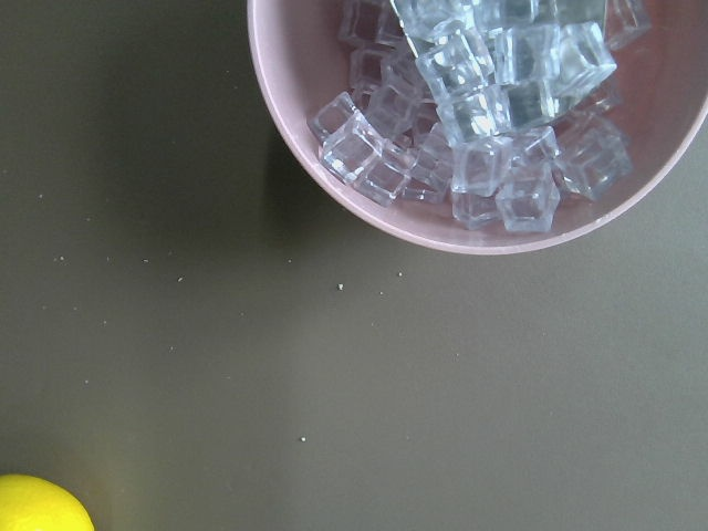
How far off is the point at (370,187) from whoever took this picture? Reply in plain English.
Looking through the camera, the point at (370,187) is about 0.256 m away.
How far off is the point at (408,297) from whoever took this picture? Reply in plain English.
Looking through the camera, the point at (408,297) is about 0.322 m away.
How far off is the pink bowl located at (281,65) from whoever took this picture? Reply in plain English.
Looking through the camera, the pink bowl located at (281,65) is about 0.234 m away.
How far off is the point at (474,467) from whoever took this picture? Reply in plain English.
Looking through the camera, the point at (474,467) is about 0.332 m away.
How far off is the point at (341,453) from whoever took this picture? Reply in plain English.
Looking through the camera, the point at (341,453) is about 0.331 m away.
How far off is the point at (354,489) from whoever took this picture? Reply in plain English.
Looking through the camera, the point at (354,489) is about 0.333 m away.
